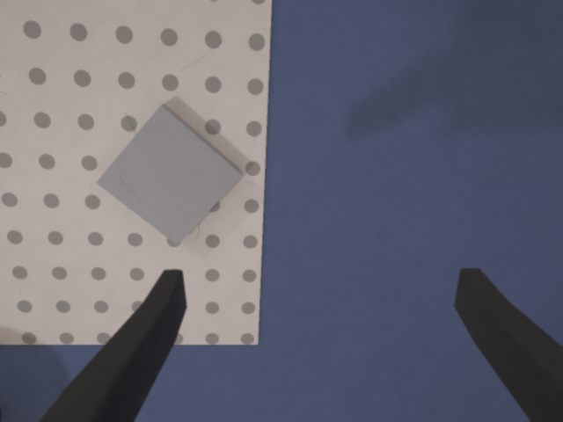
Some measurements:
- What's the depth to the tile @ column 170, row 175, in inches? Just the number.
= 9.7
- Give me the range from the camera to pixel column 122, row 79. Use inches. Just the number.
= 9.4
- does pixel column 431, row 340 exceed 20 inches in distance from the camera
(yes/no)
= no
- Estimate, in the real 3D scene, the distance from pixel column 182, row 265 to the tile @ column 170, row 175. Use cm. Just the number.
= 5.8
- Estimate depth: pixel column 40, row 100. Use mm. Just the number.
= 239
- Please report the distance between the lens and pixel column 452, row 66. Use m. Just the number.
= 0.250
